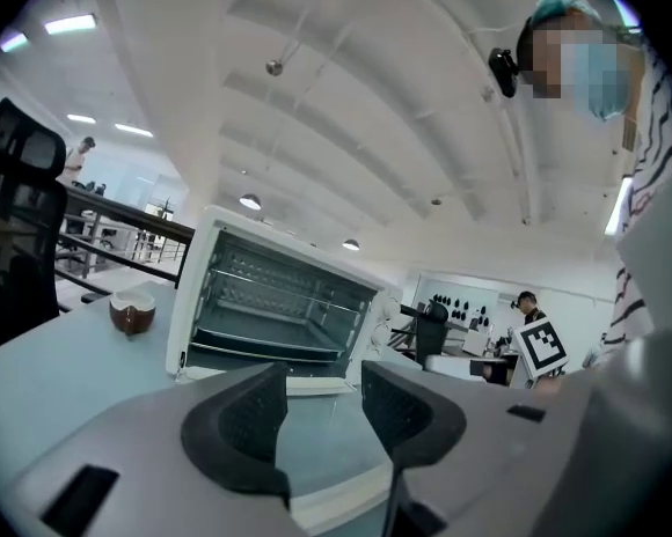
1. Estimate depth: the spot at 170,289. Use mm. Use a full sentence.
The estimated depth of the spot at 170,289 from the camera is 513mm.
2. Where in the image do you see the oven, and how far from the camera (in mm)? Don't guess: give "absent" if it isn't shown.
196,295, 191mm
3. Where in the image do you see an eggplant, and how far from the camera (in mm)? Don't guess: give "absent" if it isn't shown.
absent
